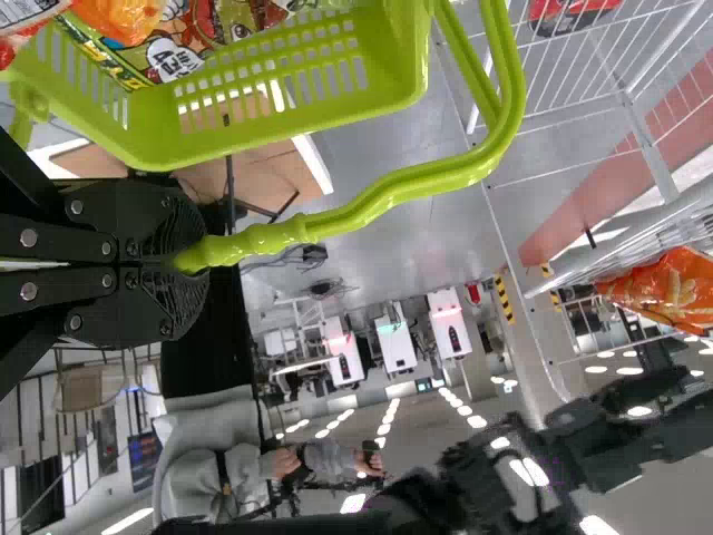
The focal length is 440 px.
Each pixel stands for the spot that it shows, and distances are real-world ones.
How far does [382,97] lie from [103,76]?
223mm

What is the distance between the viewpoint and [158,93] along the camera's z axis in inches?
14.97

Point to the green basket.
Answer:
(398,50)

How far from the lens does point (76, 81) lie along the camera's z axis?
31.6 cm

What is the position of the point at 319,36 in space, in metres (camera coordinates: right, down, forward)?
(-0.031, -0.195, 0.373)

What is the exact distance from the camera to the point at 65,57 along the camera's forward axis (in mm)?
306

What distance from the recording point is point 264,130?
37.9 centimetres

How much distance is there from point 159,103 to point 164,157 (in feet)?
0.16

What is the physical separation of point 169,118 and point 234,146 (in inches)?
2.47

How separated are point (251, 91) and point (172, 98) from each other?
0.07 m

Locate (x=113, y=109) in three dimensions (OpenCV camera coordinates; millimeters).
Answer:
(-197, -125, 352)

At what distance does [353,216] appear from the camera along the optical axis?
199 millimetres

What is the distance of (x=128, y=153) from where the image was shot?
0.36m

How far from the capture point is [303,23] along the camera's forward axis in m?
0.37

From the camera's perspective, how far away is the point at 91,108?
330 mm
